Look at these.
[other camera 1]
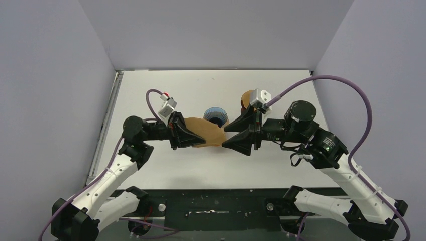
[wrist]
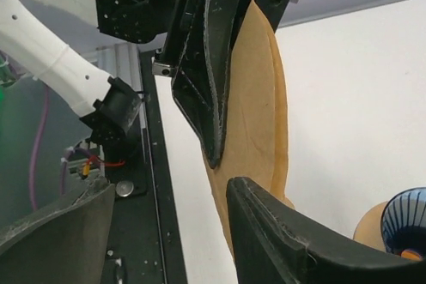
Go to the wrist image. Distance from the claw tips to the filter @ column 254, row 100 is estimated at 7.9cm.
